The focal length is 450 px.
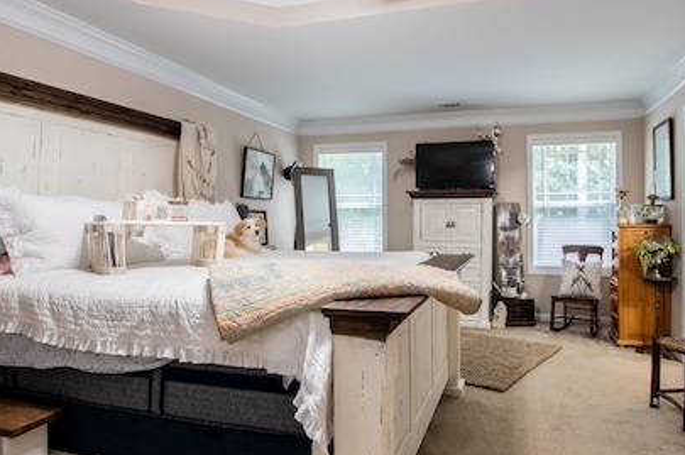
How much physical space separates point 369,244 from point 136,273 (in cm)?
427

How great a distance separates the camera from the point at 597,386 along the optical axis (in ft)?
10.1

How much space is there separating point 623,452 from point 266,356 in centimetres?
196

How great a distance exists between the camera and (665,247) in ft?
12.0

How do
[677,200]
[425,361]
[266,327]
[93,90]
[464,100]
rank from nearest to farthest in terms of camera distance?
[266,327], [425,361], [93,90], [677,200], [464,100]

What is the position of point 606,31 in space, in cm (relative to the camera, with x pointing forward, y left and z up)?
(292, -178, 133)

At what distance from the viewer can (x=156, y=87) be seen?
3.64m

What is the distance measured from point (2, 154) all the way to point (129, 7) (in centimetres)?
109

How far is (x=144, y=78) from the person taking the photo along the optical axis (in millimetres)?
3520

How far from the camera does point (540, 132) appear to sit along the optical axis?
5.14 m

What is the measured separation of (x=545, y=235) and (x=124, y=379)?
15.6 feet

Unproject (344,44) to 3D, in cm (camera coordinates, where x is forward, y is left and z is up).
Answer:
(323, -2, 133)

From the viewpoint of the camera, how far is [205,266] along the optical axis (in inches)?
86.5

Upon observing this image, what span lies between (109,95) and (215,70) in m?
0.94

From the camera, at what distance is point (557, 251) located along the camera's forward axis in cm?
517

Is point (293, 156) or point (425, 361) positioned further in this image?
point (293, 156)

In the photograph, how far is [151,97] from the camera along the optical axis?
11.8 ft

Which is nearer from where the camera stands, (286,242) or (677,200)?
(677,200)

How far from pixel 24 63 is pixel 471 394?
134 inches

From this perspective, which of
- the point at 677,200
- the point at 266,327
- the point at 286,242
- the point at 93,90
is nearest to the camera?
the point at 266,327

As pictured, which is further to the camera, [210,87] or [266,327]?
[210,87]

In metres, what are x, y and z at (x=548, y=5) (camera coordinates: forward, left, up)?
(2.55, -1.22, 1.31)

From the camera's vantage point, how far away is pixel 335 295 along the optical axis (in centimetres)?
132
